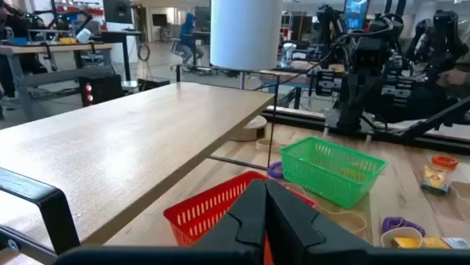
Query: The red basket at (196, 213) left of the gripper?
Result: Yep.
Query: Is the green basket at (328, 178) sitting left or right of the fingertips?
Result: Right, judging by the image.
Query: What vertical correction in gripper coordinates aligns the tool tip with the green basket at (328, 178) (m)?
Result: You'd move 0.132 m down.
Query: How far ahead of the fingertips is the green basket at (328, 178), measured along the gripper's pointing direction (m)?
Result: Around 0.283 m forward.
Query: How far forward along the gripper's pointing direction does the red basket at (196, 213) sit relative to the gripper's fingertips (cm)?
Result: Still 18.4 cm.
